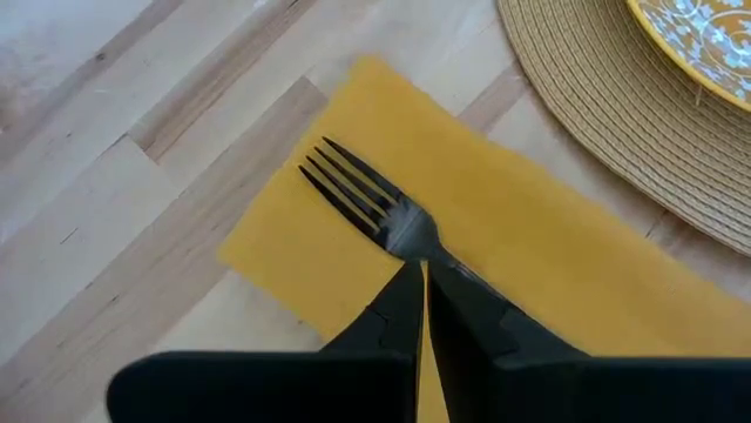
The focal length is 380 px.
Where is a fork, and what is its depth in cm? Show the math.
Pixel: (400, 228)
Endpoints: (378, 244), (412, 200)
Span in pixels = √((412 − 378)² + (244 − 200)²) = 56 px
Real span ≈ 2.5 cm
Depth = focal length × real span ÷ span in pixels = 380 × 2.5 ÷ 56 = 17.0 cm
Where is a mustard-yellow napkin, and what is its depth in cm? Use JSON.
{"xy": [593, 281], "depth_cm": 16.8}
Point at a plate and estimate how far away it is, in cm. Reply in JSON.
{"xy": [699, 28], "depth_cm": 17.9}
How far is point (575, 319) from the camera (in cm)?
16.7
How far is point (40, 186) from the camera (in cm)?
17.7
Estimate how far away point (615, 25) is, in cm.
18.4
